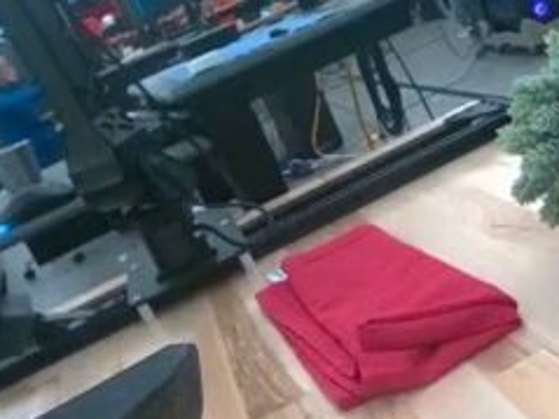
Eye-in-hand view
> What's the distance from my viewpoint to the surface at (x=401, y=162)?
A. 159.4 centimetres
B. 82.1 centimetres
B
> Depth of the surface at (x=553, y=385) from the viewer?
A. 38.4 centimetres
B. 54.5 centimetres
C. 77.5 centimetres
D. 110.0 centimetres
A
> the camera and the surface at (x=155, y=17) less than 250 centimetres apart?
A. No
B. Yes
B
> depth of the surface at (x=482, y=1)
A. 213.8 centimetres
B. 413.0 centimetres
B
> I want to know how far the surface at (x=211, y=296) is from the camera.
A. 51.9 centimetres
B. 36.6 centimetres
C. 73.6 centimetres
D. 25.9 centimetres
C
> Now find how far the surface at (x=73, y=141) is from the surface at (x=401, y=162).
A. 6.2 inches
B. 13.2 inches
B
